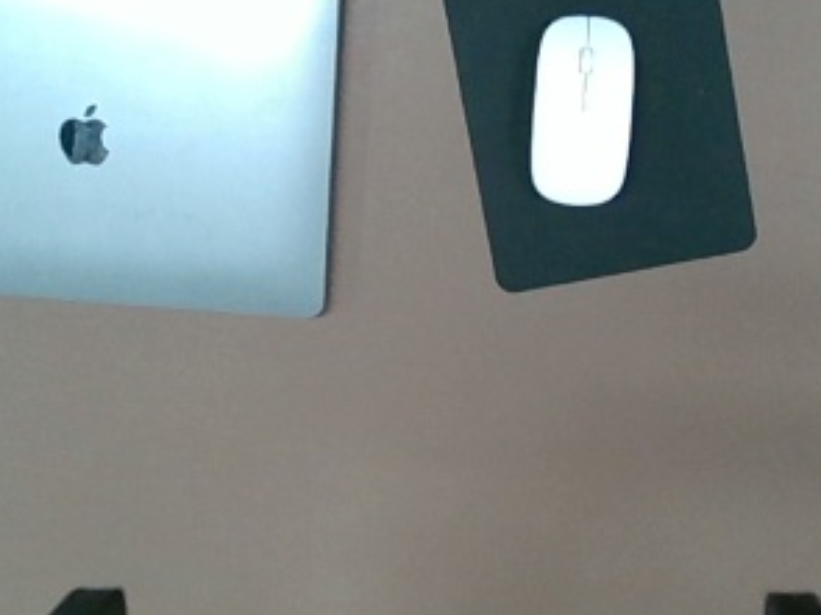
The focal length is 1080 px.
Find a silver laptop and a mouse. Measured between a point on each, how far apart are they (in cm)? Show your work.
Silver laptop: at (93, 129), depth ≈ 65.2 cm
Mouse: at (580, 132), depth ≈ 64.0 cm
Gap across the image ≈ 29.4 cm
Depth gap = 65.2 − 64.0 = 1.2 cm
Total distance = √(gap across the image² + depth gap²) = √(29.4² + 1.2²) = 29.4 cm
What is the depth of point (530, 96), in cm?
65.9
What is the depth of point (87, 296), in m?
0.670
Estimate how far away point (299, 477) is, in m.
0.692
